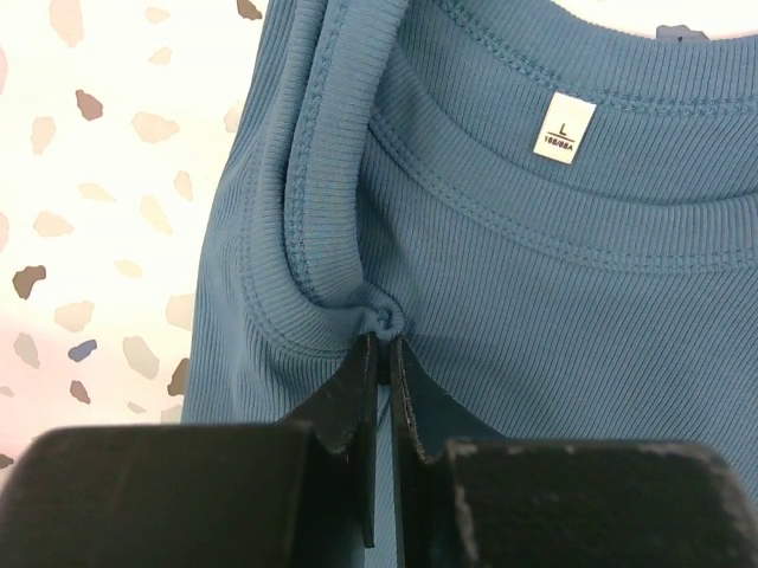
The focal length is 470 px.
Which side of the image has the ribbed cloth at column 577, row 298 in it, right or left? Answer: Right.
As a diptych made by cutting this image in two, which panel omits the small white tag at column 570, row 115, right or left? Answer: Left.
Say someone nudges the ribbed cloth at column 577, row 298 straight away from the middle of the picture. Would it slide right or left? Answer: Right.
